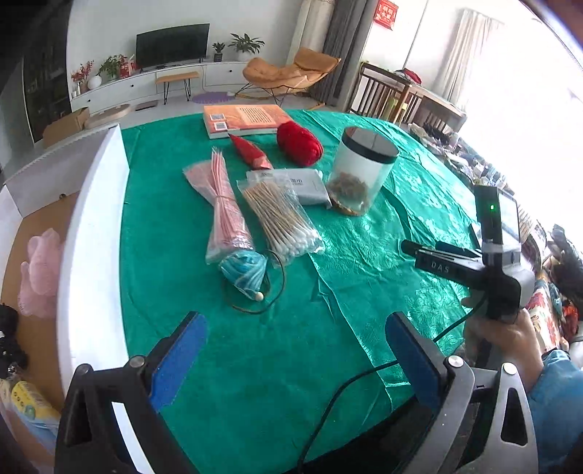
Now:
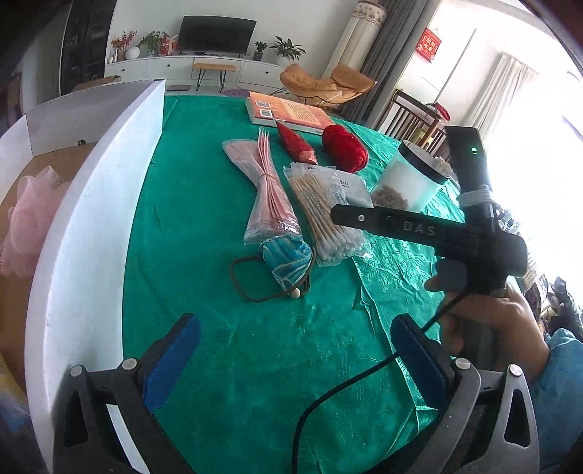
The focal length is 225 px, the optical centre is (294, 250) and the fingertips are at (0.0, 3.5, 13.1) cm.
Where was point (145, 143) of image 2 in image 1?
[115, 187]
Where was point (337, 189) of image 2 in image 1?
[288, 191]
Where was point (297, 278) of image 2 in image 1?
[255, 284]
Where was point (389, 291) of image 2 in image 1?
[349, 277]
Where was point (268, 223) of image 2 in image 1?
[222, 242]
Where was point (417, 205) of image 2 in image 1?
[376, 184]
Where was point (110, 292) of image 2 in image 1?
[112, 323]
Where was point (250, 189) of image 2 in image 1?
[209, 209]
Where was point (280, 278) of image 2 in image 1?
[241, 288]
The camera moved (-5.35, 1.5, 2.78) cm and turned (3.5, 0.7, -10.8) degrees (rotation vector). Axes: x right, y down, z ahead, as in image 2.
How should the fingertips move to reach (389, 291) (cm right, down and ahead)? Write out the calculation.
Match in image 1: (349, 277)
Lens distortion: too large to triangulate
Depth ≈ 23.7 cm
Right of the camera ≈ 10.8 cm
Down from the camera ≈ 4.6 cm
From the fingertips = (right, down, depth) - fingertips = (10.8, 4.6, 23.7) - (0.0, 3.5, 13.1) = (10.8, 1.1, 10.6) cm
Between the fingers? no
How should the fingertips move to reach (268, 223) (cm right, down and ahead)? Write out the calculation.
Match in image 1: (222, 242)
Lens distortion: small
Without the rotation = (222, 242) rotated by (-3.5, -0.7, 10.8) degrees = (221, 242)
Disparity in x = 221 - 268 = -47 px
Pixels from centre = 221 - 294 = -73 px
Depth = (focal length × move right - pixels from centre × move ahead) / disparity = (225 × (-5.35) - (-73) × 2.78) / (-47) = (-1203.75 - (-202.94)) / (-47) = -1000.81 / (-47) = 21.3 cm
Right of the camera = (x - centre x) × depth / focal length = (268 - 294) × 21.3 / 225 = -2.5 cm
Down from the camera = (y - centre y) × depth / focal length = (223 - 250) × 21.3 / 225 = -2.6 cm
From the fingertips = (right, down, depth) - fingertips = (-2.5, -2.6, 21.3) - (0.0, 3.5, 13.1) = (-2.5, -6.1, 8.2) cm
Between the fingers? no
